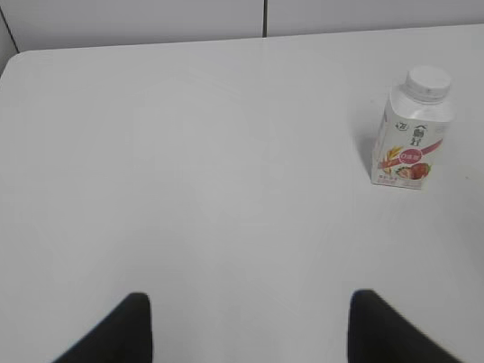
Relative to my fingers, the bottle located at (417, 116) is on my right.
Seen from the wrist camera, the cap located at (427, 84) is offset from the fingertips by 15.0cm to the right.
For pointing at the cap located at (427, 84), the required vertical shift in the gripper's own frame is up.
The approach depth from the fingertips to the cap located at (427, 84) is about 27.9cm.
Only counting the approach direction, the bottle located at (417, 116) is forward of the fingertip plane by 27.2cm.
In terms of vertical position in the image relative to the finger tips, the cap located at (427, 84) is further up.
